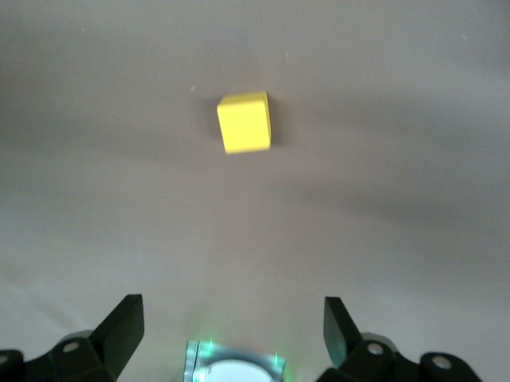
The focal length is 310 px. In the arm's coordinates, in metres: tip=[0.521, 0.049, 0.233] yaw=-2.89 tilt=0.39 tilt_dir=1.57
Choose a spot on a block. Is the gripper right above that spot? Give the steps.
Block: pixel (243, 113)
Going straight down, the gripper lands at: (266, 147)
Gap right in the image ≈ -0.019 m
Gap up in the image ≈ 0.054 m
Image right, in the arm's axes = (cos(yaw), sin(yaw)) = (cos(-2.89), sin(-2.89)) = (-0.969, -0.249)
Image up, in the arm's axes = (-sin(yaw), cos(yaw)) = (0.249, -0.969)
Move = gap right * image right + gap up * image up = -0.019 * (-0.969, -0.249) + 0.054 * (0.249, -0.969) = (0.032, -0.048) m
Target = tip + move = (0.521, 0.049) + (0.032, -0.048) = (0.553, 0.001) m
Distance to move = sqrt(0.032^2 + (-0.048)^2) = 0.058 m
Lined up (within 0.02 m)? 0.058 >= 0.02, so no
